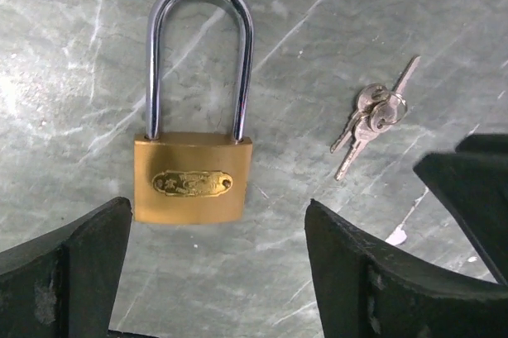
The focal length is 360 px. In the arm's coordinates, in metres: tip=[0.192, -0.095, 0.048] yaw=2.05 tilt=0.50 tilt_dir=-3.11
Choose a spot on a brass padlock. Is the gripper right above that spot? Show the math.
Brass padlock: at (190, 164)
Where the gripper would land: (206, 174)
Offset right in the picture ≈ -0.008 m
Offset up in the picture ≈ 0.005 m
Picture right, in the arm's axes = (cos(yaw), sin(yaw)) = (cos(2.05), sin(2.05)) = (-0.461, 0.887)
Picture up, in the arm's axes = (-sin(yaw), cos(yaw)) = (-0.887, -0.461)
Move = offset right * picture right + offset up * picture up = -0.008 * (-0.461, 0.887) + 0.005 * (-0.887, -0.461) = (-0.001, -0.009) m
New position = tip + move = (0.192, -0.095) + (-0.001, -0.009) = (0.191, -0.104) m
Length of the move = sqrt((-0.001)^2 + (-0.009)^2) = 0.009 m
Lined up (within 0.02 m)? 0.009 < 0.02, so yes
